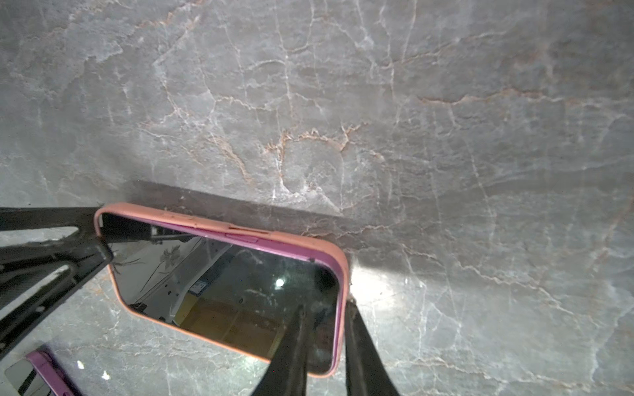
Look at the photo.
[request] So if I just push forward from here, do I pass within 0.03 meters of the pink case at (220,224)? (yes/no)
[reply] no
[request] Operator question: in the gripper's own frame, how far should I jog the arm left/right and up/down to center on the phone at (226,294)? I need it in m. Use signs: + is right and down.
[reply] [-0.056, 0.021]
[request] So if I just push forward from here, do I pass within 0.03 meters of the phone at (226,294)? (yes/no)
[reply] no
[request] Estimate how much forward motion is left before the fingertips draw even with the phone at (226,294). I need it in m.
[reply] 0.029
